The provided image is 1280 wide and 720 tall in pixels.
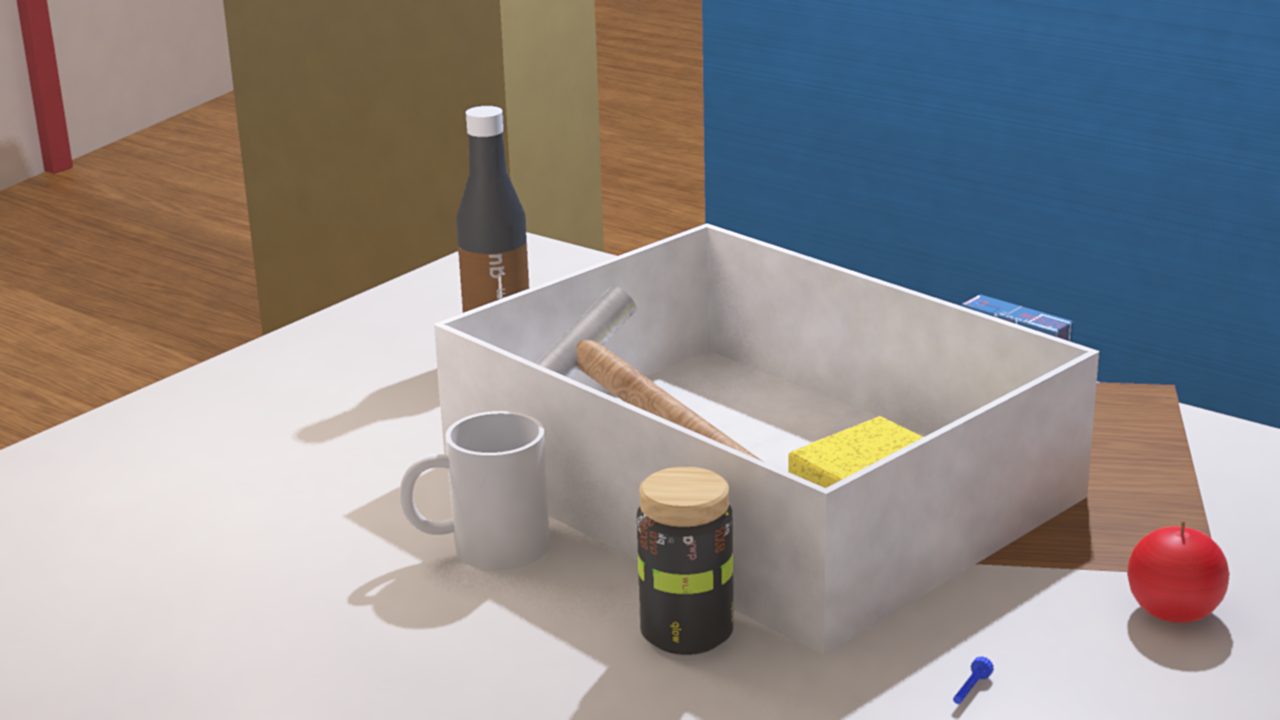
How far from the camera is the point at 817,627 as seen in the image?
1.251 m

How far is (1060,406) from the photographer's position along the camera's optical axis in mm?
1376

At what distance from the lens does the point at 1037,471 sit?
137.9cm

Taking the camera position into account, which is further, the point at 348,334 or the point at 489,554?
the point at 348,334

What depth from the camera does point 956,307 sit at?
4.835ft

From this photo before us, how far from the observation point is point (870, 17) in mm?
2067

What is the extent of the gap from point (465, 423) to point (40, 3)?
11.290 feet

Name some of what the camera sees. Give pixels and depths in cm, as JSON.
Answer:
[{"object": "jar", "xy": [685, 560], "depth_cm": 122.3}, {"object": "mug", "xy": [490, 490], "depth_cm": 134.0}]

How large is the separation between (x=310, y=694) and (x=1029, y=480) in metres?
0.529

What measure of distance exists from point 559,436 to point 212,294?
8.546 feet

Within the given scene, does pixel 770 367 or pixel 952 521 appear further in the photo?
pixel 770 367

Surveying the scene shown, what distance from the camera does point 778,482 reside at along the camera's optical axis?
123.5 cm

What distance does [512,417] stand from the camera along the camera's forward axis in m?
1.389

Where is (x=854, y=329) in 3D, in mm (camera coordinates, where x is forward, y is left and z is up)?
(1560, -175, 25)

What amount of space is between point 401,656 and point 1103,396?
2.166 feet

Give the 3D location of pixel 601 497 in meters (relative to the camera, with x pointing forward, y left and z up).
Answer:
(1.381, 0.028, -0.099)

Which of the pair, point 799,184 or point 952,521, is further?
point 799,184

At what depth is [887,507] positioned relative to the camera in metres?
1.258
